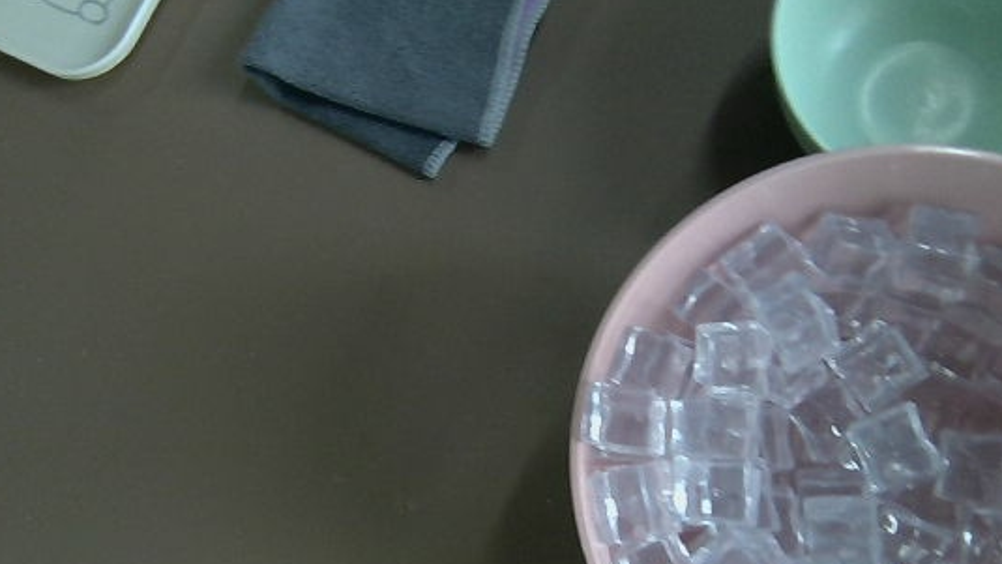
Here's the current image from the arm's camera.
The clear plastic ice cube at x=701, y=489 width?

The clear plastic ice cube at x=701, y=489 is approximately 2.1 cm in width.

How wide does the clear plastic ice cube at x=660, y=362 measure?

The real width of the clear plastic ice cube at x=660, y=362 is roughly 1.8 cm.

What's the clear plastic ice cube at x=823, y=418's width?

To grasp the clear plastic ice cube at x=823, y=418, the gripper must open about 2.4 cm.

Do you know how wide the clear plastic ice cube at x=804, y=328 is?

The clear plastic ice cube at x=804, y=328 is approximately 1.9 cm in width.

